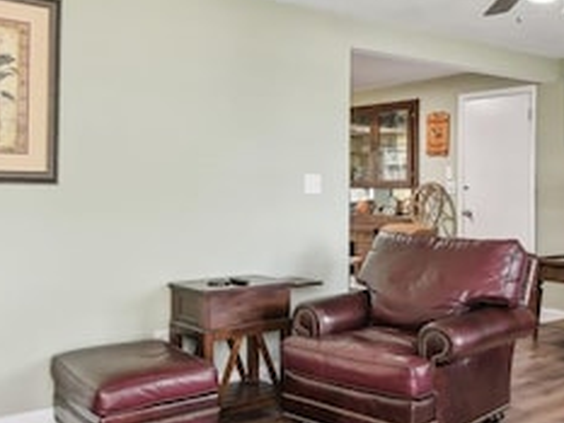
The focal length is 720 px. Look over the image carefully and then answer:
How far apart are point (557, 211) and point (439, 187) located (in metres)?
1.38

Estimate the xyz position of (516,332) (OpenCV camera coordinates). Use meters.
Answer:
(1.14, 0.58, 3.41)

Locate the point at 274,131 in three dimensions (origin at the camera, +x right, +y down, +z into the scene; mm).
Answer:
(-28, -486, 4355)

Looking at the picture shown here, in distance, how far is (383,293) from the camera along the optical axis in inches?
149

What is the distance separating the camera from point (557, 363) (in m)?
4.72

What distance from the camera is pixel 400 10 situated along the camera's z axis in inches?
176

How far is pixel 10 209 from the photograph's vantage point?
3498 mm

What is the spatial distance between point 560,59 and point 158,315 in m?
4.10

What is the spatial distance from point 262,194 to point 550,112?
3.10m

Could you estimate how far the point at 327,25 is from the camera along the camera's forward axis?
4569 mm

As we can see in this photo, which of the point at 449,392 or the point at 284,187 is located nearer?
the point at 449,392

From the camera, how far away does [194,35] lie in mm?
4014

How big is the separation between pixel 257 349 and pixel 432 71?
10.0ft

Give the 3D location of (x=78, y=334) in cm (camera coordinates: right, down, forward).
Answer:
(-98, 60, 371)

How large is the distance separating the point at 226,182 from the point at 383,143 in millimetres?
4123

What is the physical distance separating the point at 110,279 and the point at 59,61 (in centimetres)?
111

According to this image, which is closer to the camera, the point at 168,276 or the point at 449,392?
the point at 449,392

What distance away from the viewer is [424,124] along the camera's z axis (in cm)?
738

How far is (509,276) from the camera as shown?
3.52 m

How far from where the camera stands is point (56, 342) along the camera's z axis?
12.0 ft
